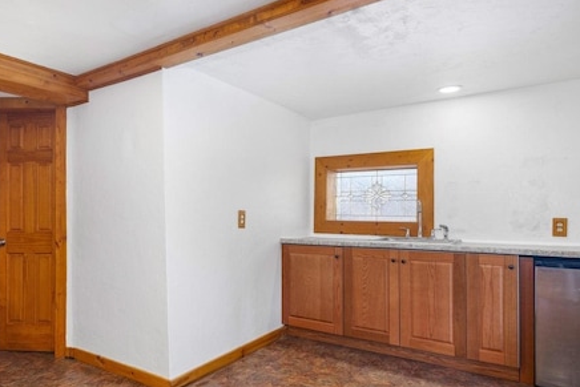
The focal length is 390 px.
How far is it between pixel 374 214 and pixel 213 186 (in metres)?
1.90

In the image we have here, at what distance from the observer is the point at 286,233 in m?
3.96

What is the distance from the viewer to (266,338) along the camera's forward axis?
3.54 m

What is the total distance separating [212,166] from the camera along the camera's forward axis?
3.00m

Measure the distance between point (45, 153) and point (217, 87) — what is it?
5.44ft

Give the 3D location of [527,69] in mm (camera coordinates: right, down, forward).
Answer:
(1707, -895, 3138)

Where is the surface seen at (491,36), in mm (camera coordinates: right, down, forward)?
(1180, -930, 2542)

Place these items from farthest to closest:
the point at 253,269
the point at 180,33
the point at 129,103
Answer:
the point at 253,269
the point at 129,103
the point at 180,33

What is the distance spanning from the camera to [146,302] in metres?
2.64

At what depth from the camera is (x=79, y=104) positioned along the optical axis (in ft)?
10.1

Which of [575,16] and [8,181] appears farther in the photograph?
[8,181]

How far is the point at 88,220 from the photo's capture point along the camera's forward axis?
2992 millimetres

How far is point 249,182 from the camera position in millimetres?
3413

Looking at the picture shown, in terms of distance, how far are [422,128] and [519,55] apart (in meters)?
1.15

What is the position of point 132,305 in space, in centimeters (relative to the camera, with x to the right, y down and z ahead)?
(-117, 83, 272)

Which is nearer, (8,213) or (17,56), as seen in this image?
(17,56)

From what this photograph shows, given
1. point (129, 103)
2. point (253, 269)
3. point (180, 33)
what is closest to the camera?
point (180, 33)

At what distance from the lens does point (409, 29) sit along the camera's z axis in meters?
2.40

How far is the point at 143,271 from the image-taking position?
2.66m

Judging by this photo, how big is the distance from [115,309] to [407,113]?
3.19 m

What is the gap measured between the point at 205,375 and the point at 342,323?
136 cm

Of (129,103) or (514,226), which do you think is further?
(514,226)

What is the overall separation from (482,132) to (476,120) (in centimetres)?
12
